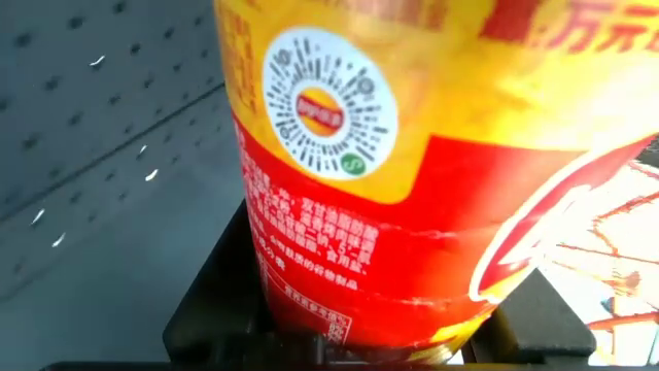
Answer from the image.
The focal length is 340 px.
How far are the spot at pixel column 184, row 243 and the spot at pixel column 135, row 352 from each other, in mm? 75mm or so.
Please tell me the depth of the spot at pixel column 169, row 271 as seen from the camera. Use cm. About 23.2cm.
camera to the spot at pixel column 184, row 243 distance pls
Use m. The spot at pixel column 184, row 243 sits about 0.245m away.
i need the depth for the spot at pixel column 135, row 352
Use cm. It's 20.0cm away.
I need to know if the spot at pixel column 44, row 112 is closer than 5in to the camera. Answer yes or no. no
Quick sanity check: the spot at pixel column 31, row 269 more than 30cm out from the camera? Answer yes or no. no
